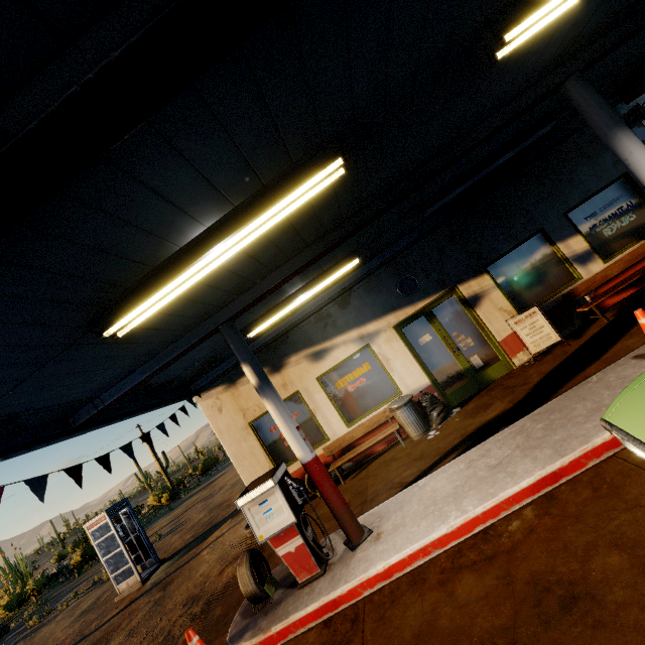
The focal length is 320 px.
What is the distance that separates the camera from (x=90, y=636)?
29.9 feet

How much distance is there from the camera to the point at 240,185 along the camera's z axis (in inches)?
109

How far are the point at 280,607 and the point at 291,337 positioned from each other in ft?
18.6

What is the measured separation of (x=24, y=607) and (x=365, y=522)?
3539 centimetres

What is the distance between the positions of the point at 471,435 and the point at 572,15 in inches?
242

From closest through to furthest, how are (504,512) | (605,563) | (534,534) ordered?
(605,563)
(534,534)
(504,512)

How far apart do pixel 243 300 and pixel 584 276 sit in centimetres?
818

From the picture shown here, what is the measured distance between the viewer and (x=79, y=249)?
2.34 m

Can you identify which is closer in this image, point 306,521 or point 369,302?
point 306,521

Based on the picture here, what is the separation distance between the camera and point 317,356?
8.78 metres

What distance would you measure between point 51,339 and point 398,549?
460 cm

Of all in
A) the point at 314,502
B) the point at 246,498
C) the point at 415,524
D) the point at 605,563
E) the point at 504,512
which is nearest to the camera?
the point at 605,563

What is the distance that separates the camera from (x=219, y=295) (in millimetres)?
4617

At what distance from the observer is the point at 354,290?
8695 mm

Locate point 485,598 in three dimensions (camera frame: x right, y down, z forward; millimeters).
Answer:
(1548, 2621, 3066)

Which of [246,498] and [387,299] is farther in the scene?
[387,299]

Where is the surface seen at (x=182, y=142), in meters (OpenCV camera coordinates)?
(-0.89, -1.15, 2.07)

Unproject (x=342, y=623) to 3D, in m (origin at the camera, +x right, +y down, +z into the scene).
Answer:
(0.23, 3.57, 3.83)

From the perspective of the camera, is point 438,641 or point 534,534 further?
point 534,534

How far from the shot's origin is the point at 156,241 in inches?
109

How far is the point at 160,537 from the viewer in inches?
658

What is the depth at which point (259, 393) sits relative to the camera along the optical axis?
5121 mm

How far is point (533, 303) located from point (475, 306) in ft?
4.60
